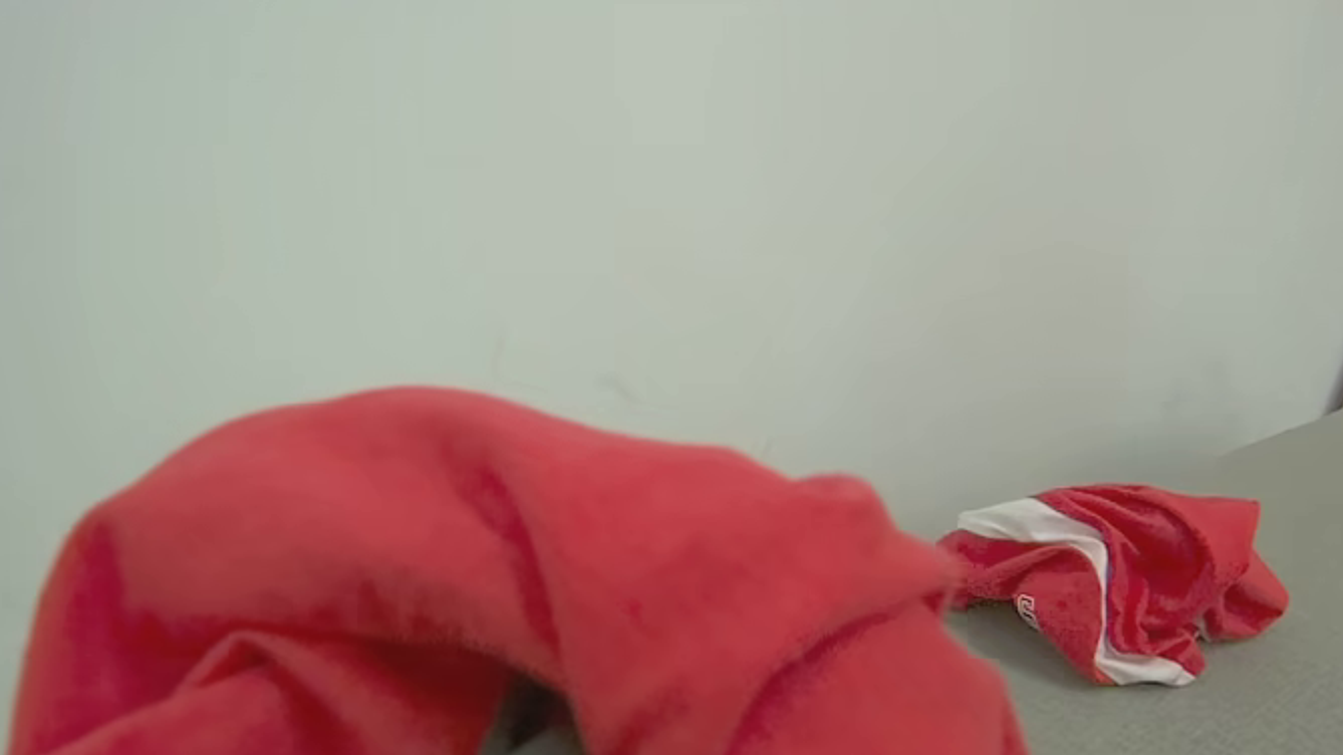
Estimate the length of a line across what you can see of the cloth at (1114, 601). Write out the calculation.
Real size ≈ 12.1 cm
Edge pixels: (1114, 486), (1114, 683)
Apparent size = 683 − 486 = 197 px
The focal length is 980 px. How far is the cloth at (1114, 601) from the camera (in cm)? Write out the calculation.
Distance = focal length × real size ÷ apparent size = 980 × 12.1 ÷ 197 = 60.2 cm
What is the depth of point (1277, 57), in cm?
110.0
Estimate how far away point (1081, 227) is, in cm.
102.7
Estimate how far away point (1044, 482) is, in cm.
119.2
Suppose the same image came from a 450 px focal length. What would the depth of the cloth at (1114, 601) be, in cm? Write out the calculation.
Distance = focal length × real size ÷ apparent size = 450 × 12.1 ÷ 197 = 27.6 cm
